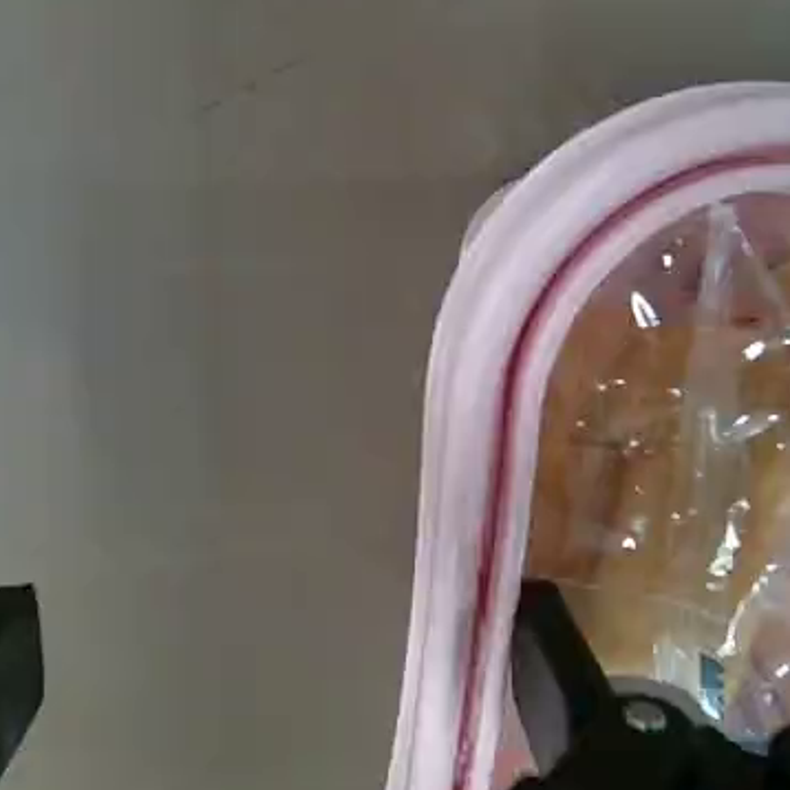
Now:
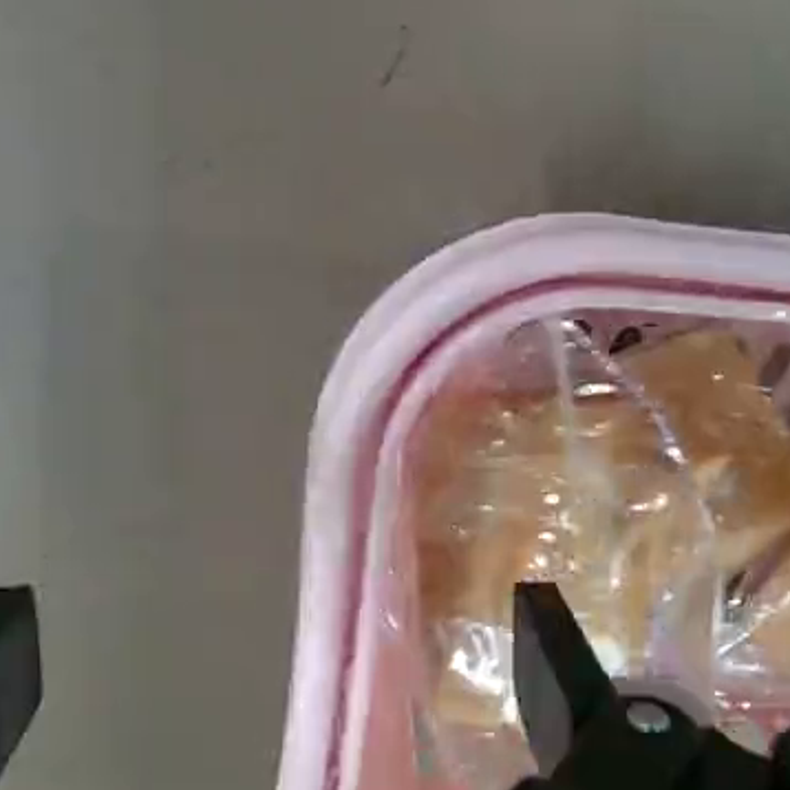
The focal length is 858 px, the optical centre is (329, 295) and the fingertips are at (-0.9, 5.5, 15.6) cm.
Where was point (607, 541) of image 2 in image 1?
[733, 492]
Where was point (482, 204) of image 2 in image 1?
[549, 122]
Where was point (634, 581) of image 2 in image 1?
[755, 537]
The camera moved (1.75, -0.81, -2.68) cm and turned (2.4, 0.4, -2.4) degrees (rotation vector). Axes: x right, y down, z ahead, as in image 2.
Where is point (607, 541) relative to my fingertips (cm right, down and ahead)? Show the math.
Match in image 1: (733, 492)
Lens distortion: small
With the camera's turn undone = (733, 492) rotated by (-2.4, -0.4, 2.4) degrees = (721, 546)
Disparity in x = 721 - 607 = 114 px
Pixels from centre = 721 - 329 = 392 px
Depth = (focal length * move right - pixels from centre * move ahead) / disparity = (858 * 1.75 - 392 * (-2.68)) / 114 = (1501.5 - (-1050.56)) / 114 = 2552.06 / 114 = 22.4 cm
Right of the camera = (x - centre x) * depth / focal length = (607 - 329) * 22.4 / 858 = 7.3 cm
Down from the camera = (y - centre y) * depth / focal length = (541 - 295) * 22.4 / 858 = 6.4 cm
From the fingertips = (right, down, depth) - fingertips = (7.3, 6.4, 22.4) - (-0.9, 5.5, 15.6) = (8.2, 0.9, 6.8) cm
Between the fingers? no
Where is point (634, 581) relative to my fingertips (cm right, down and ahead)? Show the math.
Match in image 1: (755, 537)
Lens distortion: small
With the camera's turn undone = (755, 537) rotated by (-2.4, -0.4, 2.4) degrees = (742, 593)
Disparity in x = 742 - 634 = 108 px
Pixels from centre = 742 - 329 = 413 px
Depth = (focal length * move right - pixels from centre * move ahead) / disparity = (858 * 1.75 - 413 * (-2.68)) / 108 = (1501.5 - (-1106.84)) / 108 = 2608.34 / 108 = 24.2 cm
Right of the camera = (x - centre x) * depth / focal length = (634 - 329) * 24.2 / 858 = 8.6 cm
Down from the camera = (y - centre y) * depth / focal length = (581 - 295) * 24.2 / 858 = 8.1 cm
From the fingertips = (right, down, depth) - fingertips = (8.6, 8.1, 24.2) - (-0.9, 5.5, 15.6) = (9.5, 2.6, 8.6) cm
Between the fingers? no
